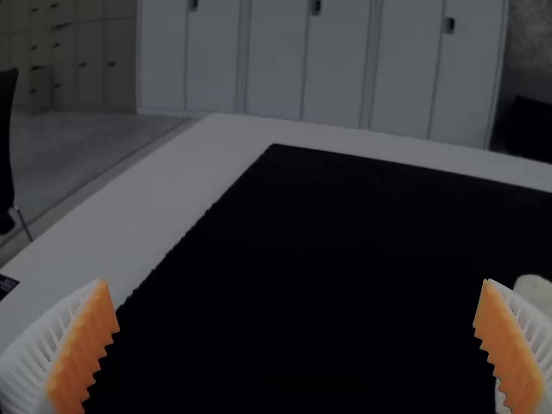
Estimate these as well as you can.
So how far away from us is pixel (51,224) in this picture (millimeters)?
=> Close to 2060 mm.
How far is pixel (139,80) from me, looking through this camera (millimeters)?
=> I'd say 3652 mm.
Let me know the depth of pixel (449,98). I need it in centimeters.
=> Its depth is about 323.5 cm.
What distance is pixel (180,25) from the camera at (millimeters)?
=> The depth is 3391 mm.
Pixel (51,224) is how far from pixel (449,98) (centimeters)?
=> Approximately 275.8 cm.
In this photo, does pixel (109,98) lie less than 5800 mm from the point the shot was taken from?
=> yes
